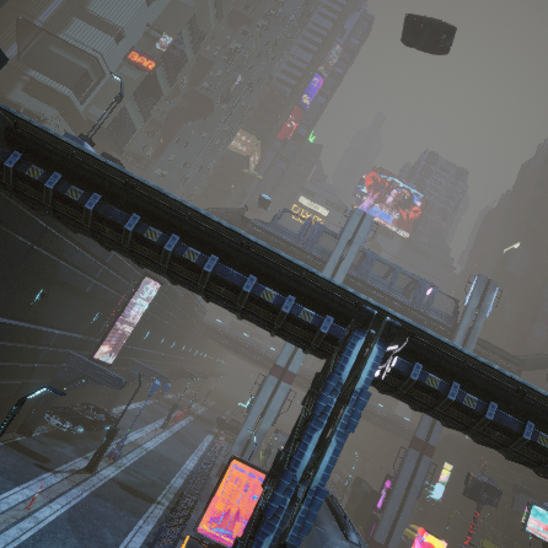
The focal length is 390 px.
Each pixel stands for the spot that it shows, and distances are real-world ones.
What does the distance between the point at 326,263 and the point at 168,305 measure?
1534 cm

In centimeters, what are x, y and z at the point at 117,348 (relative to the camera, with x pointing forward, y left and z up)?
(3089, 1166, -570)

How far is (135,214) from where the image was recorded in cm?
1254

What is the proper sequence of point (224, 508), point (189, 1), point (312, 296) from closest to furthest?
1. point (312, 296)
2. point (224, 508)
3. point (189, 1)

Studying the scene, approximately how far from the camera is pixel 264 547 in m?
10.4

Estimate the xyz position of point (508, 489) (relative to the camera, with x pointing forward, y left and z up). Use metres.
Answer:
(38.17, -24.58, -22.69)

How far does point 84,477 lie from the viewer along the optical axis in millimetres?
21251

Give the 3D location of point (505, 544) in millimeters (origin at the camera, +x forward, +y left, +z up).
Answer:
(34943, -22367, -26212)

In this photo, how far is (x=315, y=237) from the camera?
38739 mm

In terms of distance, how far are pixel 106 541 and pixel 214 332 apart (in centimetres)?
4513

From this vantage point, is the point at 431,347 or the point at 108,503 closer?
the point at 431,347

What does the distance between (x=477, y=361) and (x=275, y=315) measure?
6.54m

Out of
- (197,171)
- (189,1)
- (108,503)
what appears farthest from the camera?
(197,171)

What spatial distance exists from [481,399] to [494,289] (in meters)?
29.7

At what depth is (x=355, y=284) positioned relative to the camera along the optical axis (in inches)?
1496

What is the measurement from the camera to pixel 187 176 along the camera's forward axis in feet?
209

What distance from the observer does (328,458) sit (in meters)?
11.0

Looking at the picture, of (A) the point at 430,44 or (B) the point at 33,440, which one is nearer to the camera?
(B) the point at 33,440

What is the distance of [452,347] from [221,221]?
8.06 metres

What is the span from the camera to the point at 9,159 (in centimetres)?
1281

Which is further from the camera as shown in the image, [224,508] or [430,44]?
[430,44]

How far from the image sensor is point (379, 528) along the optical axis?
31.5 m

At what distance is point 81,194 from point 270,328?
713 cm
